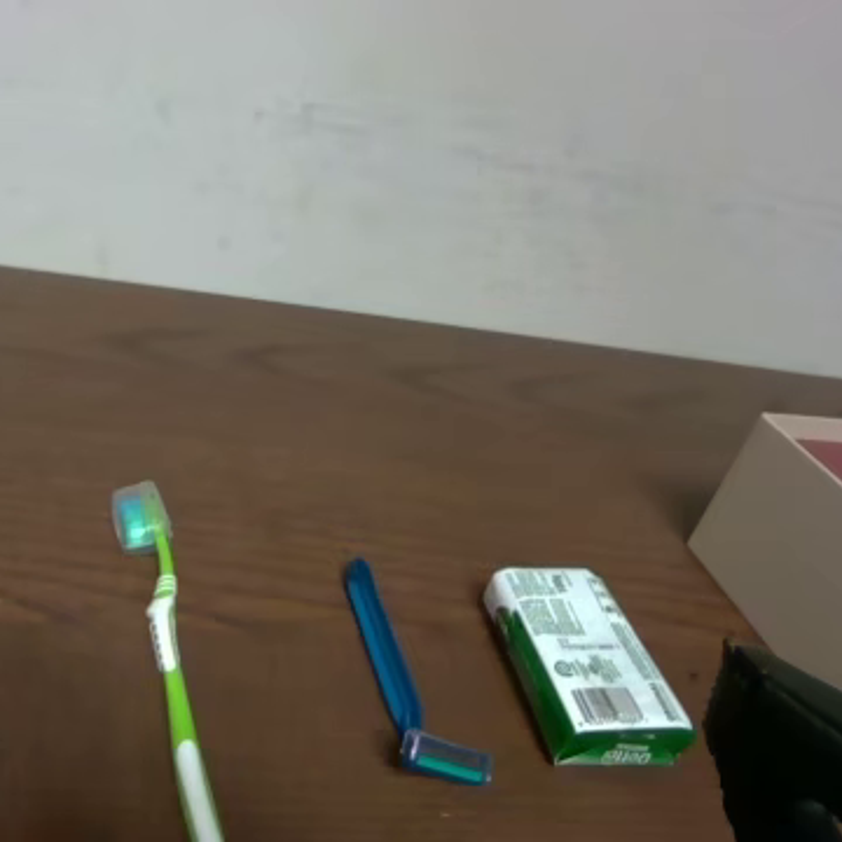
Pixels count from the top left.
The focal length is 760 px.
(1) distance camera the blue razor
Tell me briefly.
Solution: Depth: 27.3 cm.
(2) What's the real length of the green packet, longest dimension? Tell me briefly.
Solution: It's 8.7 cm long.
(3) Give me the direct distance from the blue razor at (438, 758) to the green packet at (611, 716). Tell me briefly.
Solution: Straight line: 6.9 cm.
